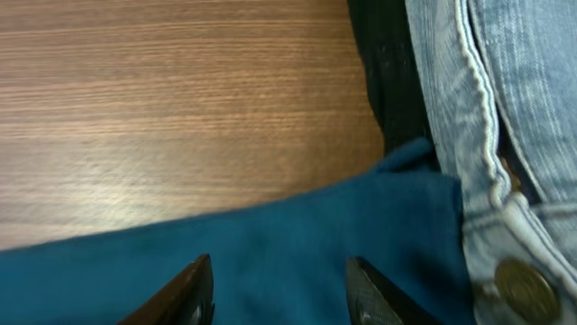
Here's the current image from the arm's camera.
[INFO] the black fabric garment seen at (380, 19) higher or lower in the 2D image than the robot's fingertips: higher
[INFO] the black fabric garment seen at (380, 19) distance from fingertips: 12.7 centimeters
